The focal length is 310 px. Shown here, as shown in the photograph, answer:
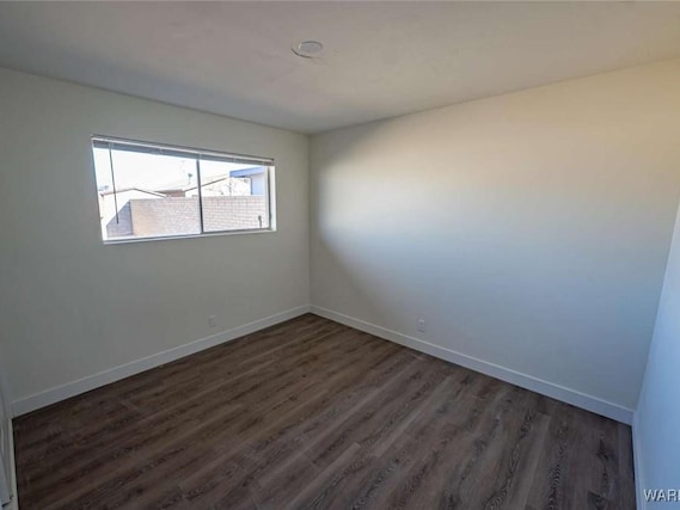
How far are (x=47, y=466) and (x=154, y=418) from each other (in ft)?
1.92

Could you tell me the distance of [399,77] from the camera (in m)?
2.20

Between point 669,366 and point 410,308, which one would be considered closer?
point 669,366

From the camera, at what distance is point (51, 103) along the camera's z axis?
214 cm

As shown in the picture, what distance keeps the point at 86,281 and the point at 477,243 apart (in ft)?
10.8

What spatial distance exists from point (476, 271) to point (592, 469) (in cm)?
151

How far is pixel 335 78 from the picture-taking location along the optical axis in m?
2.20

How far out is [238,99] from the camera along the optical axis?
263 centimetres

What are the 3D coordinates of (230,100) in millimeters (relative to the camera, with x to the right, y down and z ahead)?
(-946, -1318, 2657)

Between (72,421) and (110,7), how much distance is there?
8.43 feet

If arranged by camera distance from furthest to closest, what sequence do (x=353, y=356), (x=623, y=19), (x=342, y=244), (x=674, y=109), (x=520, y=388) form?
(x=342, y=244) > (x=353, y=356) > (x=520, y=388) > (x=674, y=109) > (x=623, y=19)

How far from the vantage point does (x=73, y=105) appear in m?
2.23

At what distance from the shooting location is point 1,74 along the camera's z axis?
6.37ft

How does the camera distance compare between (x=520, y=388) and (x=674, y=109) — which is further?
(x=520, y=388)

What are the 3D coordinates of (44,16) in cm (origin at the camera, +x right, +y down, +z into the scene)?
(-139, -112, 142)

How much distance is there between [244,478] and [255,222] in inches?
103

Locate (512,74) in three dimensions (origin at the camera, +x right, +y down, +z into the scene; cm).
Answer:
(116, -122, 218)

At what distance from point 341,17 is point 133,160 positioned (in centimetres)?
213

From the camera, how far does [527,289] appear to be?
264cm

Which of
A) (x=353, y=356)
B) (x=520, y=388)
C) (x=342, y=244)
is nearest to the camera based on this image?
(x=520, y=388)

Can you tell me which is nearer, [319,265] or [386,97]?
[386,97]

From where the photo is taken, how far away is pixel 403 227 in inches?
131

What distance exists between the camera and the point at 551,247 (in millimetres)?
2482
